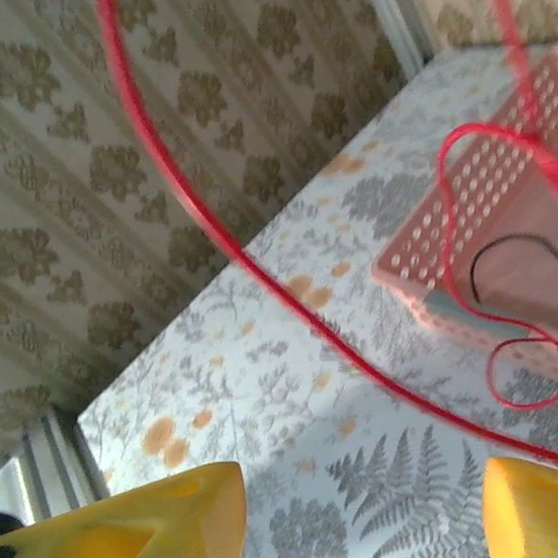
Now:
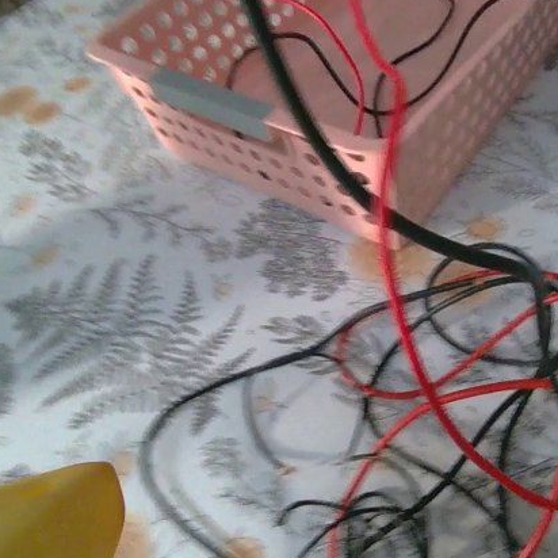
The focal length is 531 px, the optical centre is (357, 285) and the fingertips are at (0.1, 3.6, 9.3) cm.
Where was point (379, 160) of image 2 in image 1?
out of view
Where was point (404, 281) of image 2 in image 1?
out of view
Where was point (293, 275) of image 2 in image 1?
[557, 444]
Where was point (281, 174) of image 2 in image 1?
[535, 357]
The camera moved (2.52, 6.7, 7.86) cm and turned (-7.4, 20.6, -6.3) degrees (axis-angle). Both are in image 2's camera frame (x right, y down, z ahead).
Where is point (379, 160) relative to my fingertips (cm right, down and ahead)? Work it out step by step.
Match in image 1: out of view, so can't triangulate
Depth by eye: about 22.2 cm
Right of the camera = (x - centre x) * depth / focal length = (379 - 357) * 22.2 / 531 = 0.9 cm
Down from the camera = (y - centre y) * depth / focal length = (160 - 285) * 22.2 / 531 = -5.2 cm
From the fingertips = (right, down, depth) - fingertips = (0.9, -5.2, 22.2) - (0.1, 3.6, 9.3) = (0.8, -8.8, 12.9) cm
Would closing now pinch that exact spot? no
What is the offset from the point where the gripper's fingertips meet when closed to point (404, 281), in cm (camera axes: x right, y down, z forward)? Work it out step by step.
Match in image 1: out of view, so can't triangulate
Depth by eye: about 27.6 cm
Right of the camera = (x - centre x) * depth / focal length = (404 - 357) * 27.6 / 531 = 2.4 cm
Down from the camera = (y - centre y) * depth / focal length = (281 - 285) * 27.6 / 531 = -0.2 cm
From the fingertips = (right, down, depth) - fingertips = (2.4, -0.2, 27.6) - (0.1, 3.6, 9.3) = (2.3, -3.8, 18.3) cm
Would closing now pinch that exact spot? no
